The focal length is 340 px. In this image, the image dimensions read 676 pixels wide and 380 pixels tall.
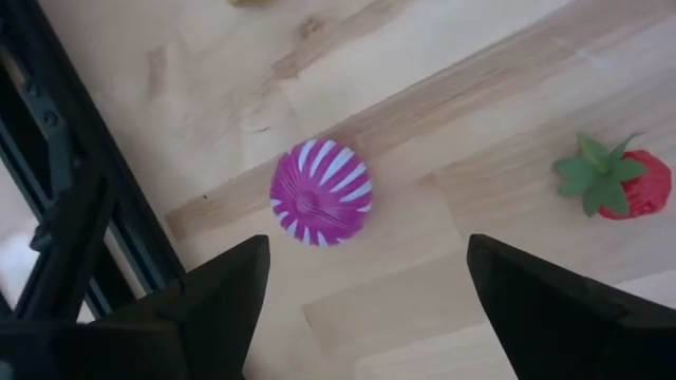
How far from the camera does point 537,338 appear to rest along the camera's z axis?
0.07 meters

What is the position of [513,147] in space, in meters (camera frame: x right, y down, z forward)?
(0.088, -0.024, 0.173)

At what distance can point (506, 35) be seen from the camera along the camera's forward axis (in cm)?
16.3

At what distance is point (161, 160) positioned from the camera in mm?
224

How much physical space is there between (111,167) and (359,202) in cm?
16.6

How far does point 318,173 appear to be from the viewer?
16.1cm

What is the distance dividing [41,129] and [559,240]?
328 mm

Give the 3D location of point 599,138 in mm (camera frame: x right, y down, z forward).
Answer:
(124, -26, 163)

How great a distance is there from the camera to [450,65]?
0.17 metres

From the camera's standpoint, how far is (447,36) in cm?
16.9

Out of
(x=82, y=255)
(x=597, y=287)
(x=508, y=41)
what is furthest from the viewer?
(x=82, y=255)

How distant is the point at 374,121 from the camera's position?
18.7 centimetres

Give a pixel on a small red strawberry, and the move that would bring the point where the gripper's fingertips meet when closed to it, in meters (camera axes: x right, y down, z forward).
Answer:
[618, 185], offset (0.109, -0.023, 0.035)

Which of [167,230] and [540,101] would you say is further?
[167,230]

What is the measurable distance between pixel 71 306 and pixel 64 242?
0.03 metres

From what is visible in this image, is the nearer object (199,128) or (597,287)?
(597,287)

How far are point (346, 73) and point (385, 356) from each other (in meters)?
0.17

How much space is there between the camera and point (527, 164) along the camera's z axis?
0.568 ft

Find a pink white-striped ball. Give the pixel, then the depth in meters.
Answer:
(321, 191), 0.160 meters
